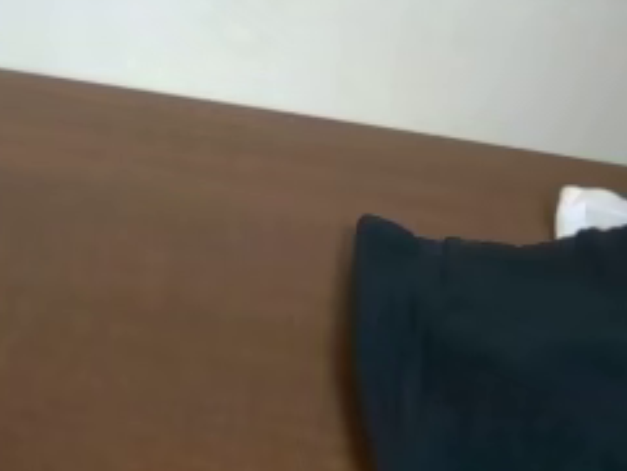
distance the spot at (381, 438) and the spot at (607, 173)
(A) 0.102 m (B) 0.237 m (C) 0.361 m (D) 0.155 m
(C)
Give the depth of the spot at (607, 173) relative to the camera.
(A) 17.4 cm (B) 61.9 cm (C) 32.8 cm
(B)
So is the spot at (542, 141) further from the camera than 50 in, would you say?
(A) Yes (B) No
(B)
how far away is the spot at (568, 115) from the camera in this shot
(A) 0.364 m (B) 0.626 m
(B)
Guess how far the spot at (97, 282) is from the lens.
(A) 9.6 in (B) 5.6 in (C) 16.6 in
(C)
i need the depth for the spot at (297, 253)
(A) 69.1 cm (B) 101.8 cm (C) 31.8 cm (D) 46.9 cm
(D)
